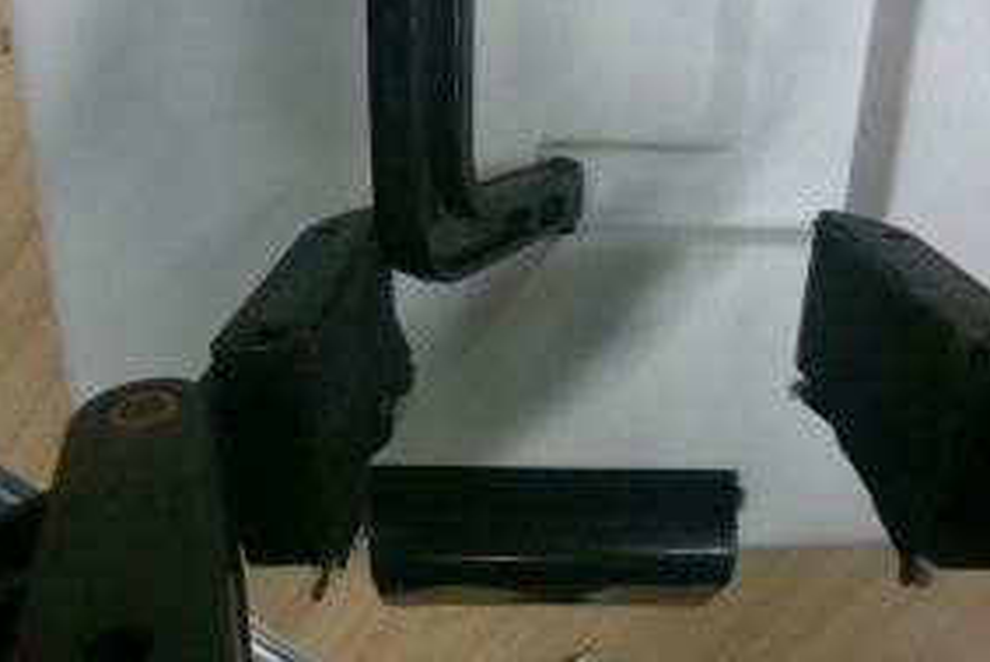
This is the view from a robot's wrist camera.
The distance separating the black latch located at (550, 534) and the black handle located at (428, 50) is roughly 97 mm.
